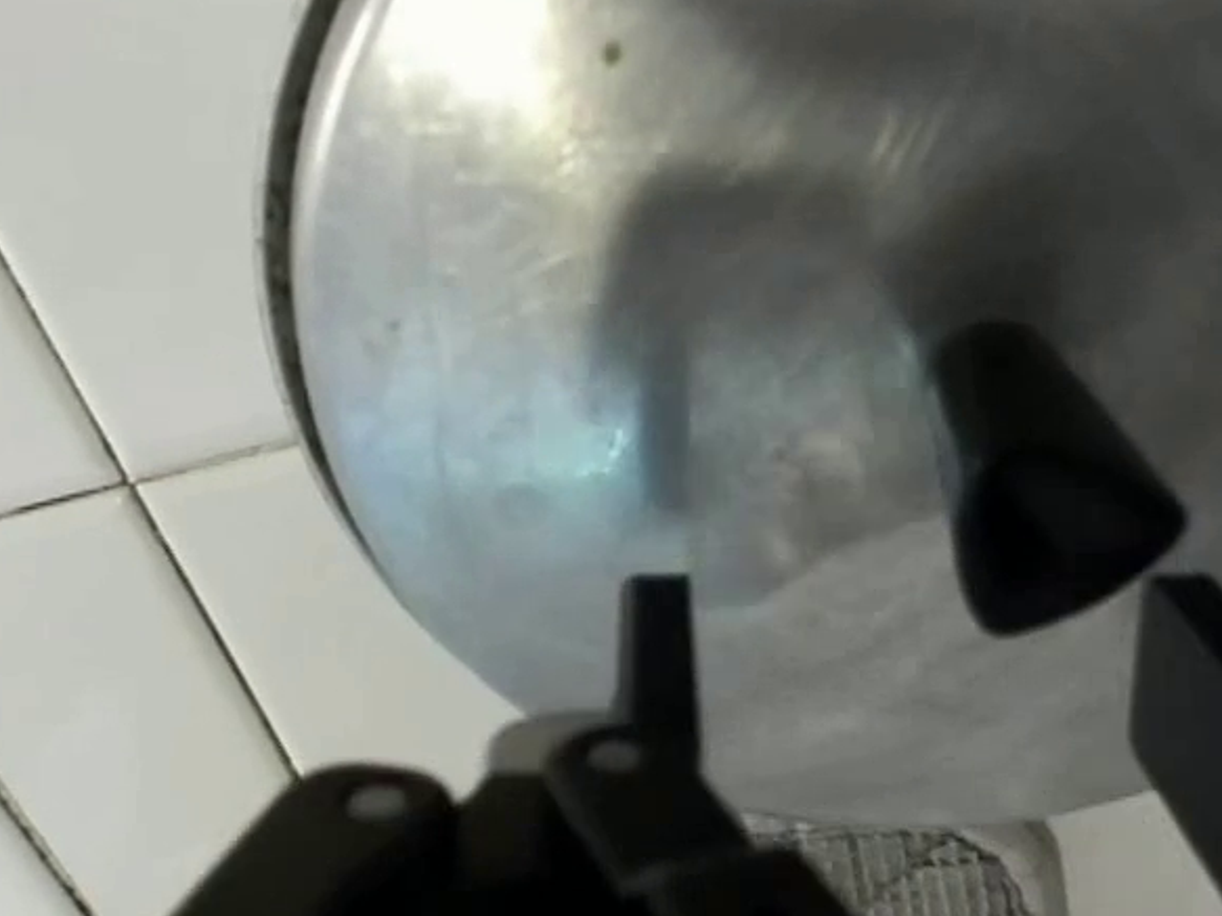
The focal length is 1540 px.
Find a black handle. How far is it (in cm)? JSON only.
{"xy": [1063, 510], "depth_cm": 14.5}
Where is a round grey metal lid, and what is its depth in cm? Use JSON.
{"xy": [866, 34], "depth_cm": 14.7}
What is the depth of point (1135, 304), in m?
0.16
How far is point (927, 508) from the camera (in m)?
0.18
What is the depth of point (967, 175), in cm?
15.5
